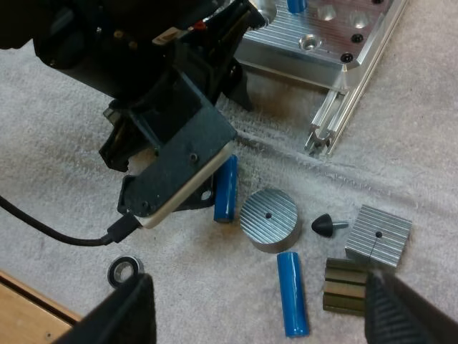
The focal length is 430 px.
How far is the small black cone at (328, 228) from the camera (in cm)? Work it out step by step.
True size ≈ 1.6 cm
Opposite edges: (325, 237), (332, 220)
Size in pixels = √((332 - 325)² + (237 - 220)²) = 18 px
Depth = focal length × true size / size in pixels = 430 × 1.6 / 18 = 38.2 cm
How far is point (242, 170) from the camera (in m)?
0.418
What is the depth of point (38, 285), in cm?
41.5
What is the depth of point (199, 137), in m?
0.270
